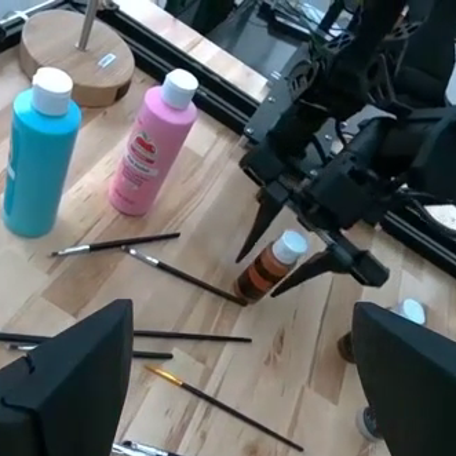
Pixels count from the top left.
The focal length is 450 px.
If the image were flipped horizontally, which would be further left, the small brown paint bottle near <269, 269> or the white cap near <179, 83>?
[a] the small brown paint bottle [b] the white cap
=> [a] the small brown paint bottle
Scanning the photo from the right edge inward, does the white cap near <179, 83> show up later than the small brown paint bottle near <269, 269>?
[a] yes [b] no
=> [a] yes
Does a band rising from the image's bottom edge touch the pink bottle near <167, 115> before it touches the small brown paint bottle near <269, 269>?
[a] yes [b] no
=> [b] no
